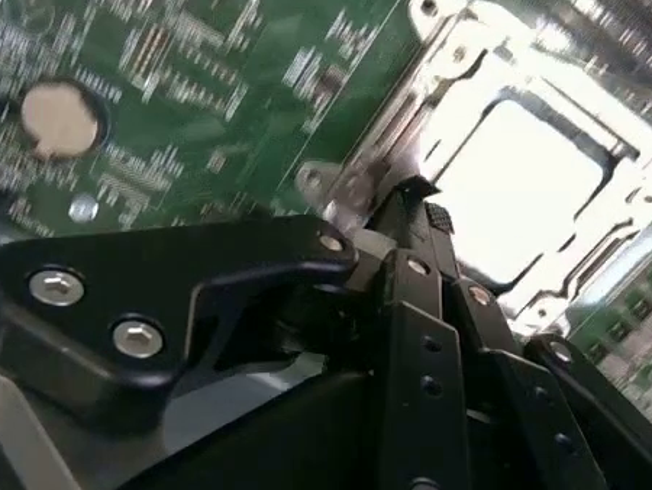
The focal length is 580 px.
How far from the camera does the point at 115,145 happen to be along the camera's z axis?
171 mm

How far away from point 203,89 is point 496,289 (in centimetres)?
10.4

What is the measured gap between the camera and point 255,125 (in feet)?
0.543

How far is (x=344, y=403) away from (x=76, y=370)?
36mm

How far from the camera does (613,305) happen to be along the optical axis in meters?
0.181

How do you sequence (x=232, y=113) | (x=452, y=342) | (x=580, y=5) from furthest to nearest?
(x=232, y=113)
(x=580, y=5)
(x=452, y=342)

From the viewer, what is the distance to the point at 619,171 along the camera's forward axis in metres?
0.156

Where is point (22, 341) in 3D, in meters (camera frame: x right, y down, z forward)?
(-0.036, 0.011, 0.070)

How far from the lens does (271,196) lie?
174mm

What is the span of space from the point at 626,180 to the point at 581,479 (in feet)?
0.355

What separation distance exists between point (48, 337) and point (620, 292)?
0.555 ft

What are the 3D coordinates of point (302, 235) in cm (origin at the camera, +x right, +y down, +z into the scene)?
(-0.4, -0.2, 11.3)

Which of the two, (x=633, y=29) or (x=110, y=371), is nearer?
(x=110, y=371)

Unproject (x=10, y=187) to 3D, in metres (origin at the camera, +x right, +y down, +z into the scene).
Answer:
(-0.094, -0.017, 0.179)

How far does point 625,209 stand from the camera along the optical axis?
0.163 metres

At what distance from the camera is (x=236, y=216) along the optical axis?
0.178 metres

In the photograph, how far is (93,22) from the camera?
15.7cm

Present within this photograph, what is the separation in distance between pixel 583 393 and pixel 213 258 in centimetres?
7.3

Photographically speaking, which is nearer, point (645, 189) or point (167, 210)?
point (645, 189)

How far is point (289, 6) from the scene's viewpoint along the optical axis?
151 mm

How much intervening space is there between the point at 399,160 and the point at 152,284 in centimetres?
9.3

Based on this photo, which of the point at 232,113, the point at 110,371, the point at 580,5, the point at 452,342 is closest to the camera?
the point at 110,371
